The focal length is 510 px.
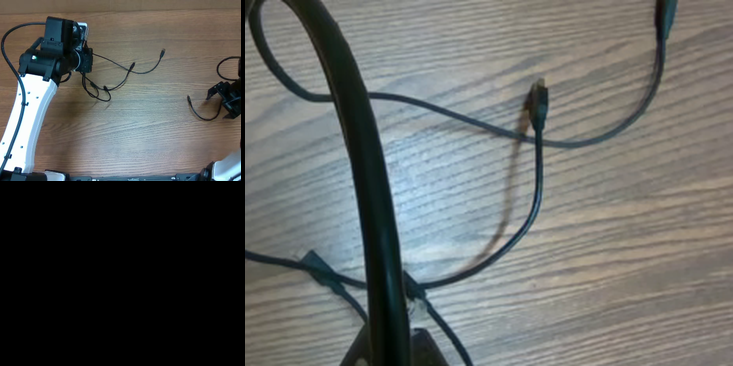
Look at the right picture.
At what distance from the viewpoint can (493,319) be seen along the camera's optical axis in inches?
14.12

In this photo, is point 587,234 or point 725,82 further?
point 725,82

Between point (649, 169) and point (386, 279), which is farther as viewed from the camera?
point (649, 169)

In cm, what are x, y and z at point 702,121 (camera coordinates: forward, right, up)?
(43.1, 16.4, 4.9)

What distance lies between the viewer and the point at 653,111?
1.375 feet

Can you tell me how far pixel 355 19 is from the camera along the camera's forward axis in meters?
0.354

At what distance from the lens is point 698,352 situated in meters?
0.404

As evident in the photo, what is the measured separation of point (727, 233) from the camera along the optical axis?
0.424m

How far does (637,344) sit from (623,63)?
0.210 meters

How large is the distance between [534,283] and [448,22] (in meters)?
0.199

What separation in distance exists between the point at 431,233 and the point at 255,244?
0.118 metres

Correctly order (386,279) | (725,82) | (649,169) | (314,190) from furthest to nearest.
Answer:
(725,82) → (649,169) → (314,190) → (386,279)

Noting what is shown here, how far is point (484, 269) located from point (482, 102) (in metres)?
0.119

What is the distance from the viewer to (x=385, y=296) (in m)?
0.074

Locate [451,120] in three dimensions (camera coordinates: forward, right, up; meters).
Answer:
(0.367, -0.028, 0.045)

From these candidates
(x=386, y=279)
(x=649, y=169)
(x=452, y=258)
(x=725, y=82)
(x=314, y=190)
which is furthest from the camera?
(x=725, y=82)

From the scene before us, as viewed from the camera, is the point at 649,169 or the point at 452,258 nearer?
the point at 452,258

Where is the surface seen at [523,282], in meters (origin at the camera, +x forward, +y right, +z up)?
(0.368, 0.022, -0.069)

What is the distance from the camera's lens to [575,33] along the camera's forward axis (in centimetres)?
40.7

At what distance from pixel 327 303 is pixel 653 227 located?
24.5cm

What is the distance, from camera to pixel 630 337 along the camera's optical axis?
15.30 inches

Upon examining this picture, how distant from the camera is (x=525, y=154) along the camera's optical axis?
381 millimetres

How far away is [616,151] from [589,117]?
3.3 centimetres
